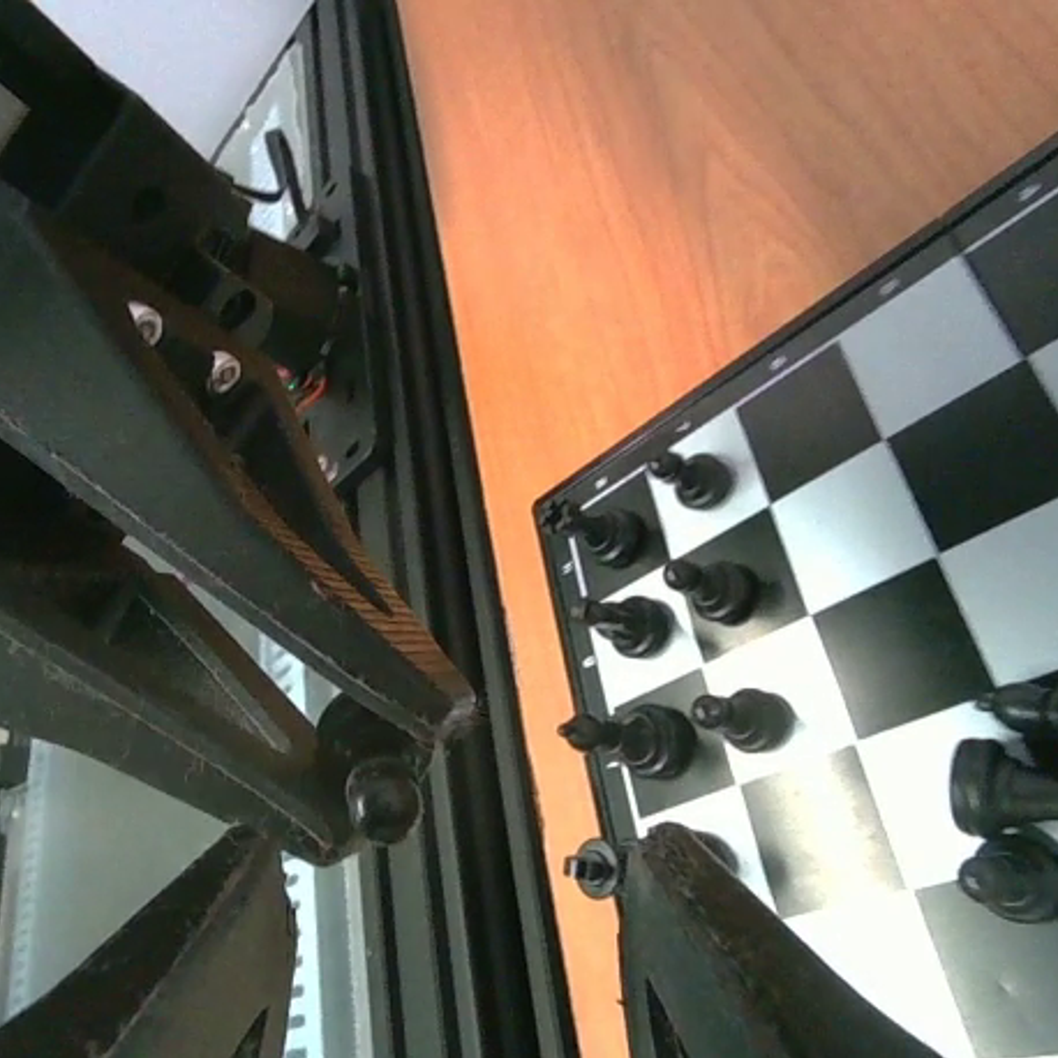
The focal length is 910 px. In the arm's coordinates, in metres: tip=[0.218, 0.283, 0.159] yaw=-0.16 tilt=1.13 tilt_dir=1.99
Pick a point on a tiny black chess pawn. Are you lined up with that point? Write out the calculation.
Tiny black chess pawn: pixel (703, 483)
Where the gripper would land if it went straight down: (971, 910)
Error right in the image: about -0.043 m
Error up in the image: about 0.107 m
Image right, in the arm's axes = (cos(yaw), sin(yaw)) = (cos(-0.16), sin(-0.16)) = (0.987, -0.159)
Image up, in the arm's axes = (-sin(yaw), cos(yaw)) = (0.159, 0.987)
Move = error right * image right + error up * image up = -0.043 * (0.987, -0.159) + 0.107 * (0.159, 0.987) = (-0.025, 0.112) m
New position = tip + move = (0.218, 0.283) + (-0.025, 0.112) = (0.193, 0.395) m
Length of the move = sqrt((-0.025)^2 + 0.112^2) = 0.115 m
Lined up (within 0.02 m)? 0.115 >= 0.02, so no
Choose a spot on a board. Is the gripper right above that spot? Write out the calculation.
Board: pixel (948, 449)
Where the gripper would land if it went straight down: (971, 910)
Error right in the image: about 0.016 m, after correcting for the viewing angle (in raw pixels, the point is left of the landing spot)
Error up in the image: about 0.095 m
Image right, in the arm's axes = (cos(yaw), sin(yaw)) = (cos(-0.16), sin(-0.16)) = (0.987, -0.159)
Image up, in the arm's axes = (-sin(yaw), cos(yaw)) = (0.159, 0.987)
Move = error right * image right + error up * image up = 0.016 * (0.987, -0.159) + 0.095 * (0.159, 0.987) = (0.031, 0.091) m
New position = tip + move = (0.218, 0.283) + (0.031, 0.091) = (0.249, 0.374) m
Length of the move = sqrt(0.031^2 + 0.091^2) = 0.096 m
Lined up (within 0.02 m)? 0.096 >= 0.02, so no
